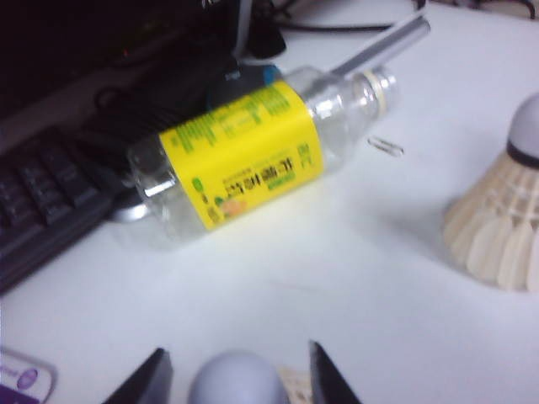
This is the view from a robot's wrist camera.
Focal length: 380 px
When laying out callouts, which side of the paper clip, right or left, is nearer the gripper?
=> Left.
To extend this photo's scene beyond the paper clip, continuing away from the gripper, should I add canvas on the left or right edge?
=> Right.
